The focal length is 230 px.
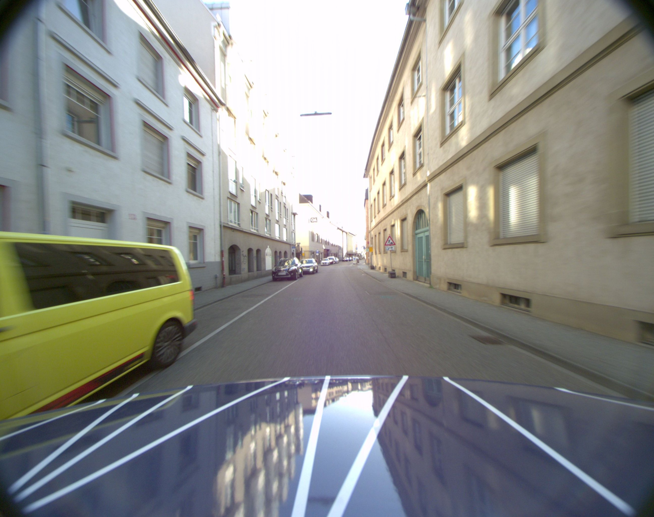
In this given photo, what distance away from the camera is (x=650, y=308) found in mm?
3386

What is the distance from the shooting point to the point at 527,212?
5600 mm

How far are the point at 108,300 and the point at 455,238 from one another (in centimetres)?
976

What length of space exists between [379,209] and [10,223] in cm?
2349

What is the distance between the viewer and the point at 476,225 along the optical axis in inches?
286

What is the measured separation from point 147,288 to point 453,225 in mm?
9493

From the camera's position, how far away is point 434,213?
10060 mm

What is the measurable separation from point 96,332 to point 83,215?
17.4 ft

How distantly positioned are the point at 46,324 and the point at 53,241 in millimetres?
4699

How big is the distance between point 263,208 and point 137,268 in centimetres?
1728

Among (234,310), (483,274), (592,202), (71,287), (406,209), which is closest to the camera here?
(71,287)

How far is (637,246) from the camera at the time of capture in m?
3.49

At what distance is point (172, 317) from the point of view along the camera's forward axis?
364cm

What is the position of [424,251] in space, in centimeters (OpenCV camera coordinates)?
(507, -49, 1207)

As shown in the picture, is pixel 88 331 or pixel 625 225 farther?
pixel 625 225

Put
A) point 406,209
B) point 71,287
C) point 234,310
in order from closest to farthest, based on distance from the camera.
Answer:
point 71,287 < point 234,310 < point 406,209

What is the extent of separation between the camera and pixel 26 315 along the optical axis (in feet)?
6.18

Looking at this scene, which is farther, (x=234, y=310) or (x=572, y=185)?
(x=234, y=310)

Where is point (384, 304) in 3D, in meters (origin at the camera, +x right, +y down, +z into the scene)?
(2.03, 1.56, 8.23)

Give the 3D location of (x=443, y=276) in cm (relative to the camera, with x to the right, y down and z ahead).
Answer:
(474, 65, 941)

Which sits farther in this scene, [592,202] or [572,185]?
[572,185]

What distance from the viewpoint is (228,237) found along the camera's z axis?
13.3 m

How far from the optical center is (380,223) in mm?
22938
